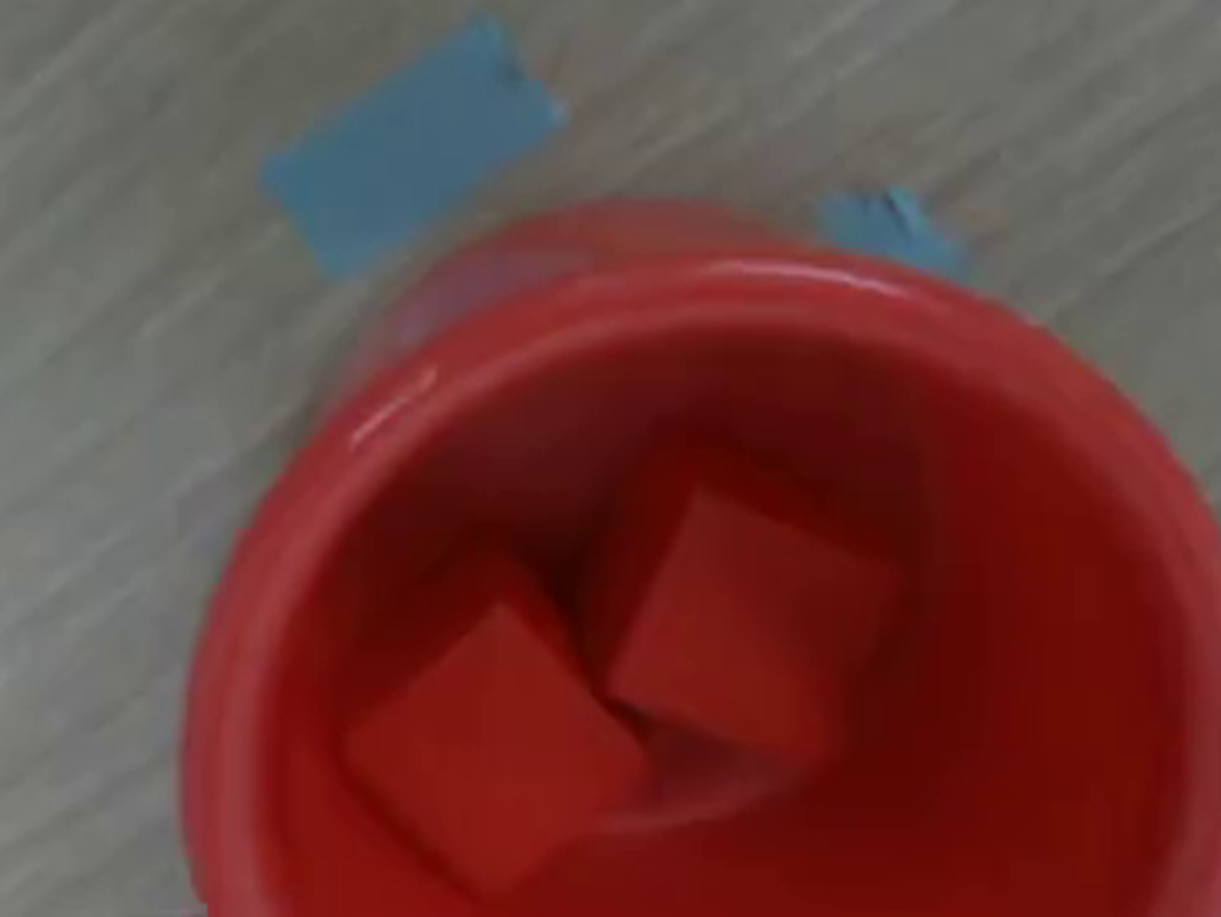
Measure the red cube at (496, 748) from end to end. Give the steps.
Physical size: about 3.1 cm
Endpoints: (399, 619), (568, 844)
Size in the image = sqrt((568 - 399)^2 + (844 - 619)^2) = 281 px
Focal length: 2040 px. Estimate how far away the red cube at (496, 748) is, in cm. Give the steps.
Depth = focal length * physical size / size in the image = 2040 * 3.1 / 281 = 22.5 cm
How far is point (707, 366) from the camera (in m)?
0.243
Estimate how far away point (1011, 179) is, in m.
0.245
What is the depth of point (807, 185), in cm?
24.5
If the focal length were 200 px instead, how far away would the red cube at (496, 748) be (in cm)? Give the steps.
Depth = focal length * physical size / size in the image = 200 * 3.1 / 281 = 2.2 cm
